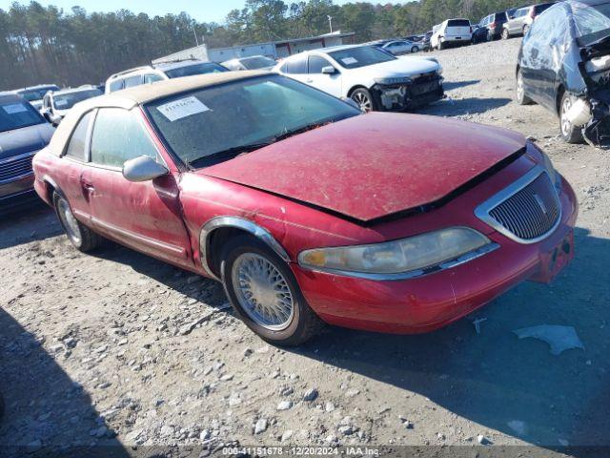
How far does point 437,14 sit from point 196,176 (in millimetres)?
86384

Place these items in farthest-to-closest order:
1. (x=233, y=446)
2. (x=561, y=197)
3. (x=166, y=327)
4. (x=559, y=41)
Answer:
(x=559, y=41), (x=166, y=327), (x=561, y=197), (x=233, y=446)

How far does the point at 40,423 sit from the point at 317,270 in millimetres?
1880

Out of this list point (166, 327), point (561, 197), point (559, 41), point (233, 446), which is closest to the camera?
point (233, 446)

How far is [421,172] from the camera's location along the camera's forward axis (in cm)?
264

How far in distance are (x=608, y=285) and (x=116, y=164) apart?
11.7 ft

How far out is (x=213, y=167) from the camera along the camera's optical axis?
127 inches

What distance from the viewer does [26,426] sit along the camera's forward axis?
2889mm

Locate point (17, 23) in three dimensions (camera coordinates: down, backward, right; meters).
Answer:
(-30.58, -74.12, -42.78)

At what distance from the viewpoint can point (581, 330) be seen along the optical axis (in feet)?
8.95

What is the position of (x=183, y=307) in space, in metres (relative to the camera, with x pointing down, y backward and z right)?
(0.61, -3.86, -0.94)

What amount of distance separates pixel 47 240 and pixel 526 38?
7530 mm

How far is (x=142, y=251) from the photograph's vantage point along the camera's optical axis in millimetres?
3979

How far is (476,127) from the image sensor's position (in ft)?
11.0

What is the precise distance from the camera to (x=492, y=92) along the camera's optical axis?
10508 mm

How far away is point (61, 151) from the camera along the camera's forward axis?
15.8 feet

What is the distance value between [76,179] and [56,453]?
2559 millimetres

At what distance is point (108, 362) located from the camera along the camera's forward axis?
3385 millimetres

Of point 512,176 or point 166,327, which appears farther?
point 166,327

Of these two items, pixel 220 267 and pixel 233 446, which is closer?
pixel 233 446

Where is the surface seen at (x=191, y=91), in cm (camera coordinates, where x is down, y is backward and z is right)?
(-108, -390, -89)

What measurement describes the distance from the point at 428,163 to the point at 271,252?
0.99m

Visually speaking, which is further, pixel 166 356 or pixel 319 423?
pixel 166 356
